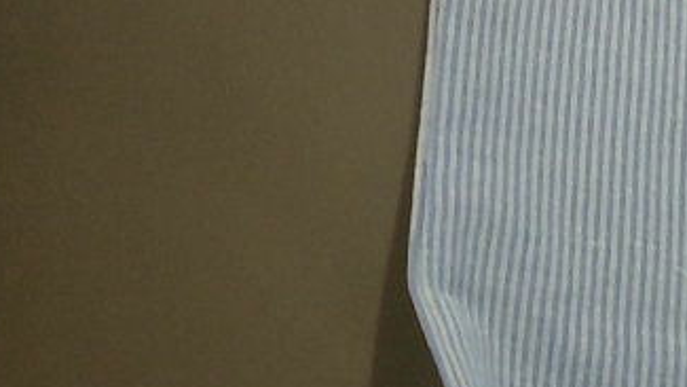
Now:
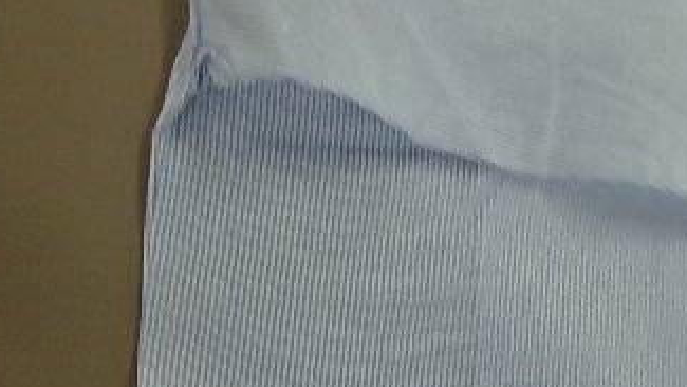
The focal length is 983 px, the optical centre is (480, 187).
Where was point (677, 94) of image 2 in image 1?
out of view
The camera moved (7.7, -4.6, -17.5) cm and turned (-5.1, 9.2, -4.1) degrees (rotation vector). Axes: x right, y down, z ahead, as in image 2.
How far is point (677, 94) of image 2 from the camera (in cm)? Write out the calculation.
In image 1: out of view, so can't triangulate
Depth by eye ≈ 44.9 cm
